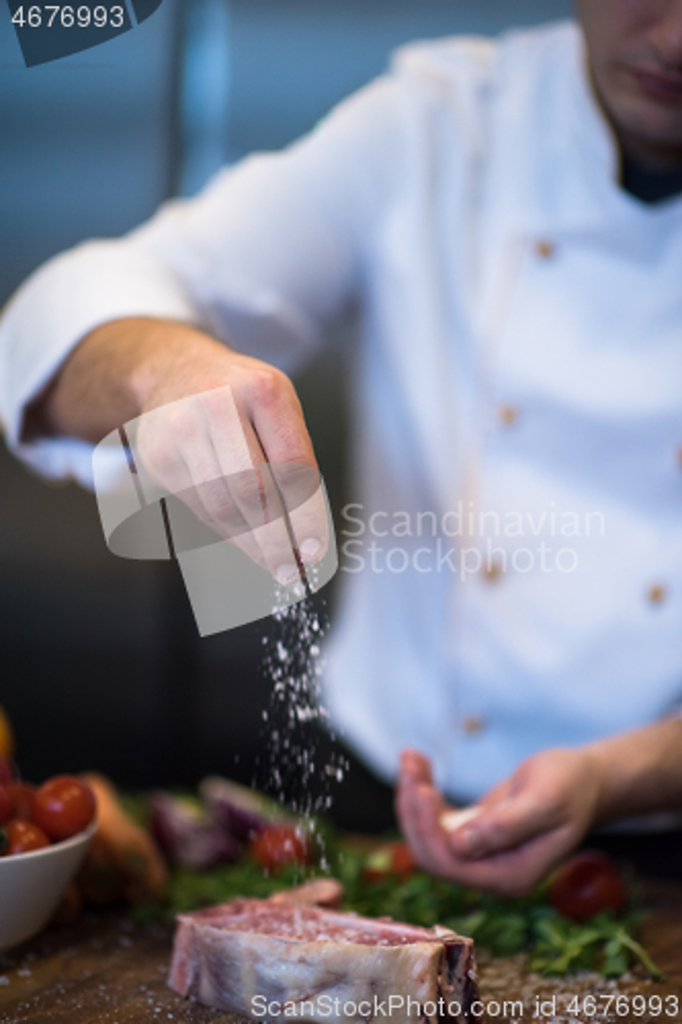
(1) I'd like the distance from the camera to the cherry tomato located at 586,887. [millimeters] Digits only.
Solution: 639
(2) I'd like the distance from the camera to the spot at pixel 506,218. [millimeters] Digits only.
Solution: 751
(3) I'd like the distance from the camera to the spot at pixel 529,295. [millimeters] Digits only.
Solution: 741
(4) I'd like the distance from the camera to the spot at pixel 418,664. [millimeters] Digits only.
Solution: 778
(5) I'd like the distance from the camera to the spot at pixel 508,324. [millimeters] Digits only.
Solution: 739
